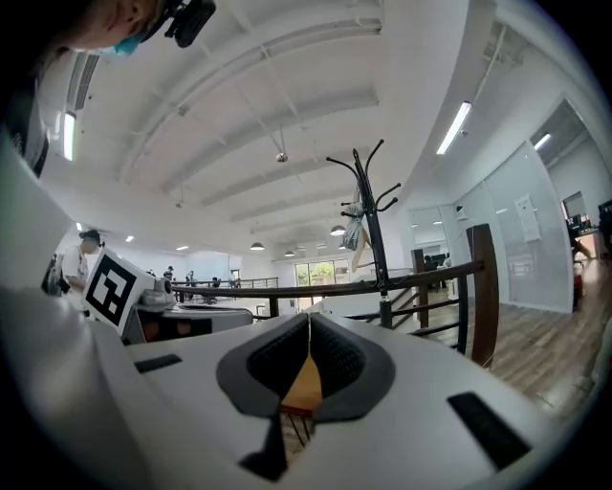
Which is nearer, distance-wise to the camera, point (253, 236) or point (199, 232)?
point (199, 232)

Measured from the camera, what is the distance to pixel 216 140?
2178 millimetres

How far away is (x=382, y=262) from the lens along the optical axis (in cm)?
57.3

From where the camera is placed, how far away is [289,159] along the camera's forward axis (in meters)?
3.105

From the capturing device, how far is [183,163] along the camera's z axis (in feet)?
7.910

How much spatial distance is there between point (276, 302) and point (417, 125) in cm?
215.9

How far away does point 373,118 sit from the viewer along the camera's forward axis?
199.7 cm

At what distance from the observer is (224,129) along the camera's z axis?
2.007 m

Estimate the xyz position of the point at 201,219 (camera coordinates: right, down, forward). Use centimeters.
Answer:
(-389.2, -88.2, 447.3)

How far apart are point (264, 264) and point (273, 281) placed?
0.808 m

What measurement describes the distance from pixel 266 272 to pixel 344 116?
5.689m

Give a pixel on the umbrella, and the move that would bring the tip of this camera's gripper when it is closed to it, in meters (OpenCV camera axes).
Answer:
(354, 229), offset (0.206, -0.119, 0.517)

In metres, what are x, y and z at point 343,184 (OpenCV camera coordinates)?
(1.051, -1.831, 4.176)

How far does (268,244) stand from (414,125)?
19.528 ft

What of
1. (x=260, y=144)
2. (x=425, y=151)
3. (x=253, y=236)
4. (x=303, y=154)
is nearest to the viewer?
(x=425, y=151)

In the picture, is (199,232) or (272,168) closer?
(272,168)

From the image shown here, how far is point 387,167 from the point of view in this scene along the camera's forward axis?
2.315 m

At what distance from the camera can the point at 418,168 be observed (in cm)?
139.5
